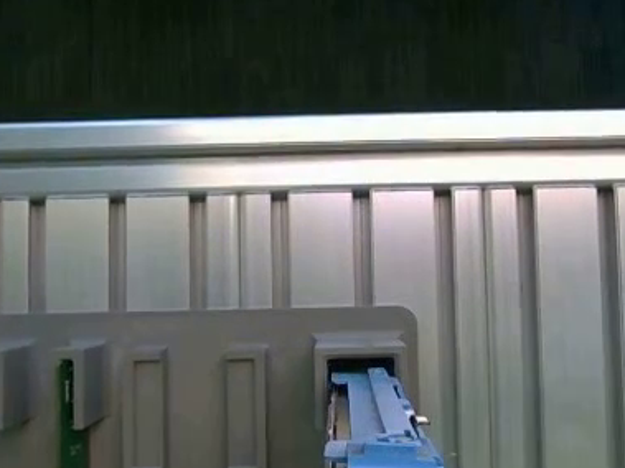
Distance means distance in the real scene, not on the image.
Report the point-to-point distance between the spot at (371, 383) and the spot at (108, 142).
~17.8 centimeters.
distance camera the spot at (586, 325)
~30.8 centimeters.
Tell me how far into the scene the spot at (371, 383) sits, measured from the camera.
~23.1 centimeters.
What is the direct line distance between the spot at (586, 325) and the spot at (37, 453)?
~26.7 centimeters.
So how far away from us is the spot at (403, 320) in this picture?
~30.5 centimeters.
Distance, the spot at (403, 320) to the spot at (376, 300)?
~1.6 centimeters.
